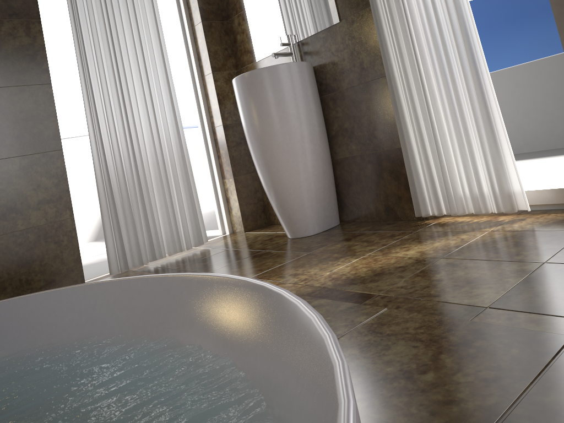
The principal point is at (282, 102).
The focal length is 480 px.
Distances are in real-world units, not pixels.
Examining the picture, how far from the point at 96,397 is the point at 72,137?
4432 millimetres

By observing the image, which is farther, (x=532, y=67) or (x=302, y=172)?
(x=532, y=67)

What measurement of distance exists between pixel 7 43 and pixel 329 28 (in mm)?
1679

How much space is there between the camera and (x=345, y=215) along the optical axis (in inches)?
104

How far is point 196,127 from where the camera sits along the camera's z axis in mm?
3327

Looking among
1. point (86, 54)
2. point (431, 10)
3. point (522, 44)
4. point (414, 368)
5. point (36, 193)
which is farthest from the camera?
point (522, 44)

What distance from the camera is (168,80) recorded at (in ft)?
9.53

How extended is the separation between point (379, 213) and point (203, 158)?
1.35 m

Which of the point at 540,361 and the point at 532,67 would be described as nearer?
the point at 540,361

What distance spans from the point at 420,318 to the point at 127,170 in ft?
6.90

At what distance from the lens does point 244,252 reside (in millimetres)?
2420

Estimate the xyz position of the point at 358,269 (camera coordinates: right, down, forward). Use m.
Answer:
(0.27, 0.59, 1.68)

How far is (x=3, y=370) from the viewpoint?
1161 millimetres

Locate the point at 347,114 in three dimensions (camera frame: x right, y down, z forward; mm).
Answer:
(352, 69, 2567)

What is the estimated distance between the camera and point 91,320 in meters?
1.29

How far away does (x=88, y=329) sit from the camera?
4.20 ft

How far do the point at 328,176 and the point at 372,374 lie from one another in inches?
73.4

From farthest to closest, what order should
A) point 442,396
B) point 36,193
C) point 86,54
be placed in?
point 86,54 → point 36,193 → point 442,396

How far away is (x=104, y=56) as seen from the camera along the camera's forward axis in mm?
2724

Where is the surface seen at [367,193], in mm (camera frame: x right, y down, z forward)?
(450, 481, 2515)

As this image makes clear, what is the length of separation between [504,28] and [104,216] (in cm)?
1534

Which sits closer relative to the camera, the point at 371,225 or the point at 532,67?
the point at 371,225

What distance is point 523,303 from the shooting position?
110 centimetres
